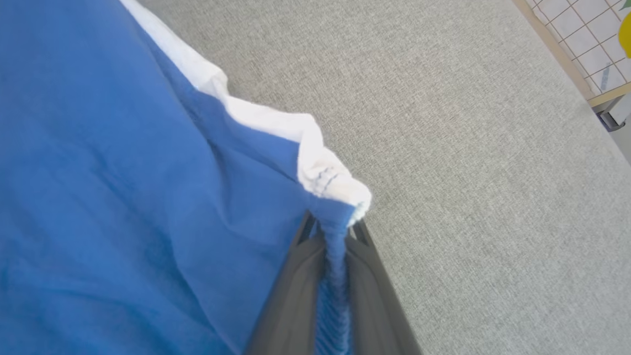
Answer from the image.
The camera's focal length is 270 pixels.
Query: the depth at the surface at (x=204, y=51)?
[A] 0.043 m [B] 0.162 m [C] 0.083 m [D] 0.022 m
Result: B
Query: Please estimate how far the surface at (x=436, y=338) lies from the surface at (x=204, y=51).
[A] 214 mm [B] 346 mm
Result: A
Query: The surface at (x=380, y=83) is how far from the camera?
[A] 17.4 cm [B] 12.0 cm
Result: A
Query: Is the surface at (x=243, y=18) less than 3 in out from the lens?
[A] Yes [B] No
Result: B
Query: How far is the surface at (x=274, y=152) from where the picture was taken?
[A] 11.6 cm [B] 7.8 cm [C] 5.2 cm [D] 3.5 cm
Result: A
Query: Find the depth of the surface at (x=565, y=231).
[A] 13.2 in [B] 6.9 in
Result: B
